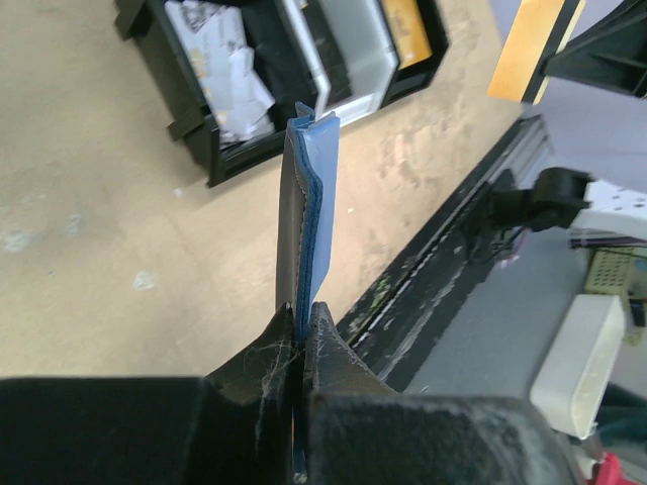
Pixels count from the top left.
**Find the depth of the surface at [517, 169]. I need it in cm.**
76.3 cm

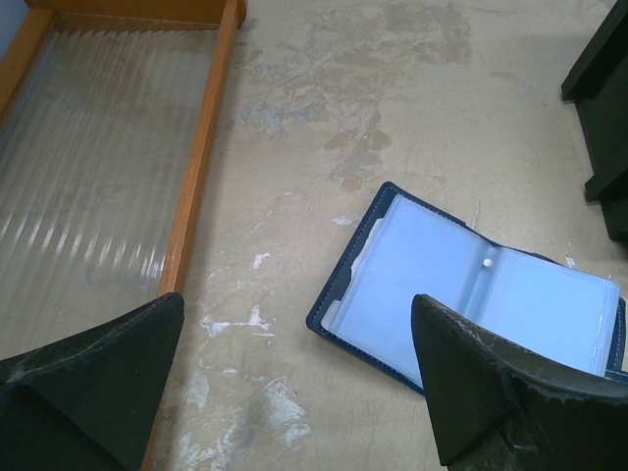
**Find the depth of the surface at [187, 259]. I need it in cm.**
23.5 cm

